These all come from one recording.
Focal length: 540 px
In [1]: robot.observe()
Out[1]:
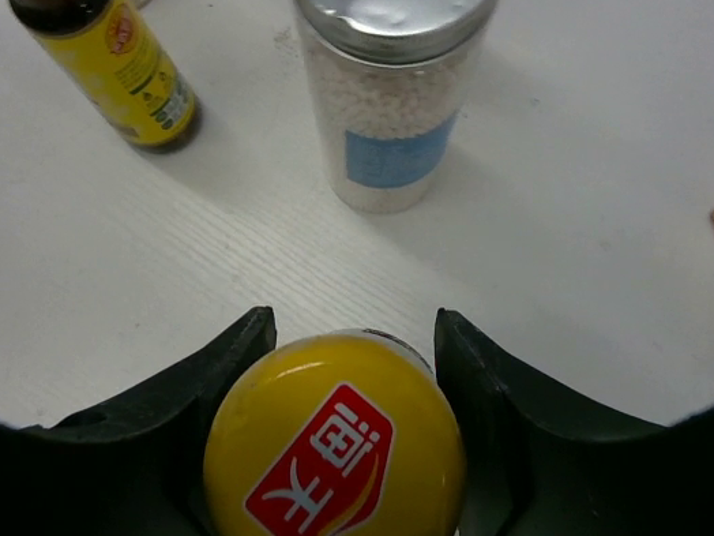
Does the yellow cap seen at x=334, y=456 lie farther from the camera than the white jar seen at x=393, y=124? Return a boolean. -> False
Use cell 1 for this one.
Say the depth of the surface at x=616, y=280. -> ~0.266 m
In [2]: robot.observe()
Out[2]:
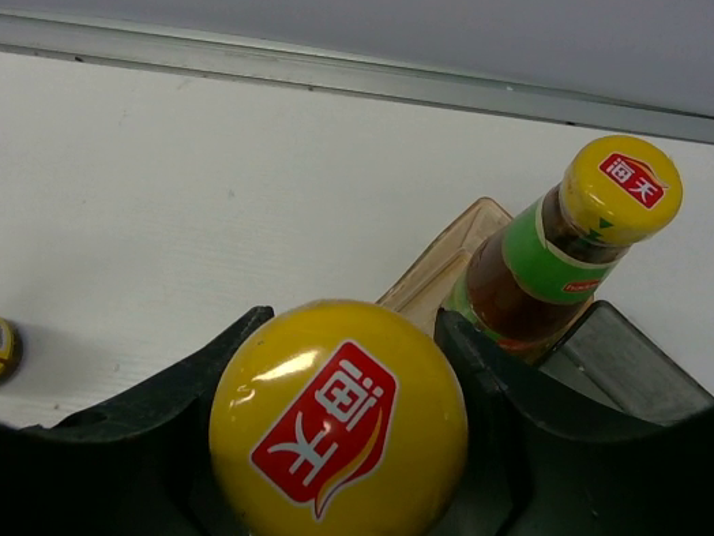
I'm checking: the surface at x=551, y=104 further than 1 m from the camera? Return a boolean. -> False
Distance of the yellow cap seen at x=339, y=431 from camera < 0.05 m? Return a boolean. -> False
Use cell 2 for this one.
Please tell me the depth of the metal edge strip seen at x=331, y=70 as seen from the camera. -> ~0.405 m
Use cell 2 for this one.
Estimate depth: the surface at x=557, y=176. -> ~0.373 m
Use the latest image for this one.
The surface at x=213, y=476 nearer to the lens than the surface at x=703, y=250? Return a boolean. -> True
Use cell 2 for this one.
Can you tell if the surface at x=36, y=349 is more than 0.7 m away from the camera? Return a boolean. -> False
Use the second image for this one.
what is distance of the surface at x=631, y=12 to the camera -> ~0.335 m
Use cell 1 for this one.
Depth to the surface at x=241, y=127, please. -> ~0.282 m
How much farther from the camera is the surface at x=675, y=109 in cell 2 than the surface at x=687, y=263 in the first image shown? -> 0.148 m
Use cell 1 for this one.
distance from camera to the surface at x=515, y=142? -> ~0.280 m
